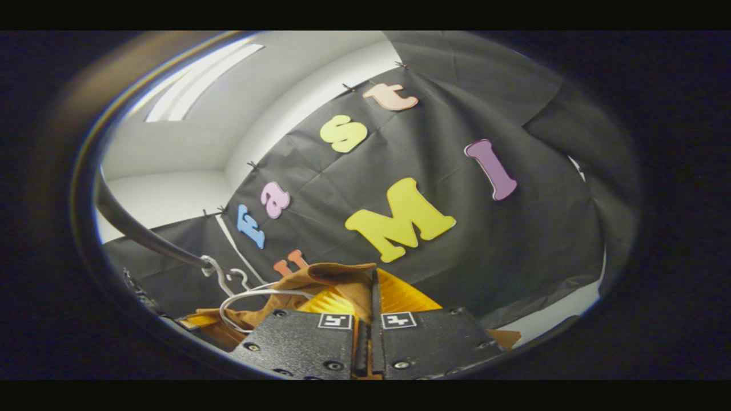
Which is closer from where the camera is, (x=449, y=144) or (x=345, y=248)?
(x=449, y=144)

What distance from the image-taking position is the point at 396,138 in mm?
566

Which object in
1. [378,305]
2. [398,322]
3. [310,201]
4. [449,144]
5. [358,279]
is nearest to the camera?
[398,322]

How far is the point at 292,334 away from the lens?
0.053 metres

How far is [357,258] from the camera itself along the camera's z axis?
74.7 centimetres

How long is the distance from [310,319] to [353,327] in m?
0.022

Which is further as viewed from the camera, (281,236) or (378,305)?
(281,236)

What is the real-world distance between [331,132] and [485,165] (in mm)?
629

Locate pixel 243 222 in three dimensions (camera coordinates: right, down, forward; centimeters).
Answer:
(-78.0, 2.6, 88.1)

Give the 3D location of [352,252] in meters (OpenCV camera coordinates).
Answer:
(-0.058, 0.164, 0.745)

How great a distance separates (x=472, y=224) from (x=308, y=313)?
0.647 m

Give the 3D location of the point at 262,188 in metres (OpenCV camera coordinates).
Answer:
(-0.553, -0.186, 0.785)

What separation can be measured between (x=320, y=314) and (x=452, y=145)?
65.6 centimetres

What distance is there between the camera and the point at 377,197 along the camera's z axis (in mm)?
638

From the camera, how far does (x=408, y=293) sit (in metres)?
0.103

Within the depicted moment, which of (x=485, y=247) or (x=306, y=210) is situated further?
(x=306, y=210)

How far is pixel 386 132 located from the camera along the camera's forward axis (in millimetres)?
571

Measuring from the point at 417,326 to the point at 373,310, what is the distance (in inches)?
1.27

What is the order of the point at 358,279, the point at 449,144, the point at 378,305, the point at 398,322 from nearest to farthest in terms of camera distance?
the point at 398,322 < the point at 378,305 < the point at 358,279 < the point at 449,144

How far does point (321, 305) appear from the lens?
0.301ft

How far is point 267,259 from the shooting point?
918 millimetres

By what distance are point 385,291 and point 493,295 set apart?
90.6 centimetres

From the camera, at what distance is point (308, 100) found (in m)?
0.828
